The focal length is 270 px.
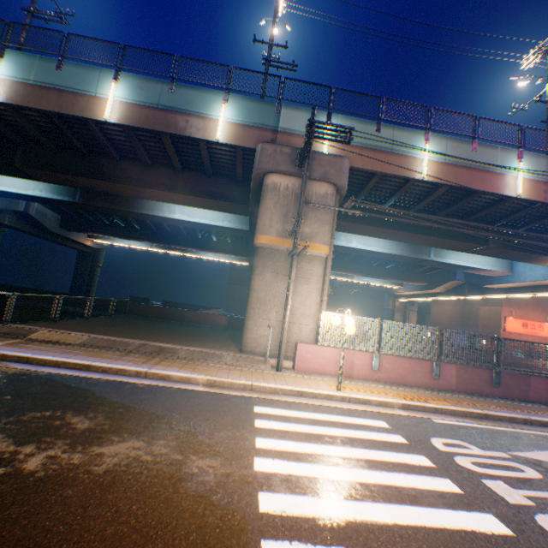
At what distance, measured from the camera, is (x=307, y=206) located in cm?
1195

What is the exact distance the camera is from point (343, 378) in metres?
9.60

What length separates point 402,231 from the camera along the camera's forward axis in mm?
16750

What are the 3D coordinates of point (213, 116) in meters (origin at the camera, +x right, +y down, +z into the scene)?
(-2.83, -7.40, 12.84)

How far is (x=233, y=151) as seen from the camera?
13.7 metres

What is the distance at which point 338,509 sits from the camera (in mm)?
3369

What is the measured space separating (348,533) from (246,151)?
1416cm

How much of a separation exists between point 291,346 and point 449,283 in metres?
27.2

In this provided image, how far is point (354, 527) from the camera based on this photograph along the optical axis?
122 inches

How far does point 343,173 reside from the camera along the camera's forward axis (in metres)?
12.2

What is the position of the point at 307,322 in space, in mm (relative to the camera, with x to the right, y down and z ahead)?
(1413, 2021, 11445)

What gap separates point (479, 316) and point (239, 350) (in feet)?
113

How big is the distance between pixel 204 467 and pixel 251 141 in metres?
12.7

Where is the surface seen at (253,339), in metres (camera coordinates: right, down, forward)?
(-0.82, 2.67, 11.17)

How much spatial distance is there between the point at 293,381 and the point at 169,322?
13.0 m

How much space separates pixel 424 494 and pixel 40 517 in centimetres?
466

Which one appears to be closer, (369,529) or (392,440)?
(369,529)

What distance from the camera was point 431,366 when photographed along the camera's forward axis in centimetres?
1016

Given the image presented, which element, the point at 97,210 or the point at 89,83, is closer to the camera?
the point at 89,83

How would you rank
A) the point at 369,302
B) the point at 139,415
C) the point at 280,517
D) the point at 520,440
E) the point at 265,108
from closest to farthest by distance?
1. the point at 280,517
2. the point at 139,415
3. the point at 520,440
4. the point at 265,108
5. the point at 369,302

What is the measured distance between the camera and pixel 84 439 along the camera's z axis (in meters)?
4.07

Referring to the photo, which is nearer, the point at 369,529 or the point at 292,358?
the point at 369,529

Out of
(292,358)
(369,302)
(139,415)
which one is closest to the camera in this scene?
(139,415)
